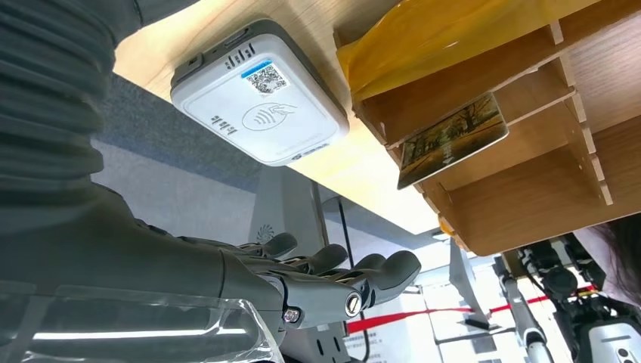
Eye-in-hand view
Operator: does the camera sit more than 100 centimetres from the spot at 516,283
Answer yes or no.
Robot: yes
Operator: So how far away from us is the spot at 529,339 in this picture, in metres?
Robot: approximately 1.588 metres
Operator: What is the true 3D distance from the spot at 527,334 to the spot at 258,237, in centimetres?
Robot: approximately 141.6 centimetres
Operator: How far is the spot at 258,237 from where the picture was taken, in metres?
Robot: approximately 1.277 metres
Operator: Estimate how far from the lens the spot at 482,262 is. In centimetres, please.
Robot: approximately 536.7 centimetres
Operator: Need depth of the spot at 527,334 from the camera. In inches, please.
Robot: approximately 62.8 inches
